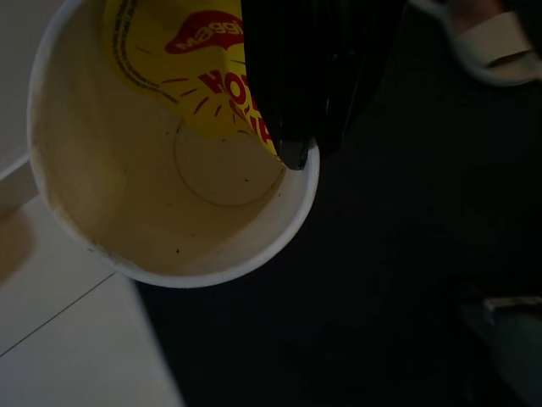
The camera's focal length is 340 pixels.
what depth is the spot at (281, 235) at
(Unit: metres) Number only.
0.100

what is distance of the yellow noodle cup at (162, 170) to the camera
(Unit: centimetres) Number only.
16.7

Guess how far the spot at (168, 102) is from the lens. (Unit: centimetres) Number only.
14.4

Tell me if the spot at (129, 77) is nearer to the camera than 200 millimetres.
yep

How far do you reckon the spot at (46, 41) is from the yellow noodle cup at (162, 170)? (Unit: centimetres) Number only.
8.2

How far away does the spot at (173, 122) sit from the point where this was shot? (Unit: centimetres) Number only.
16.7

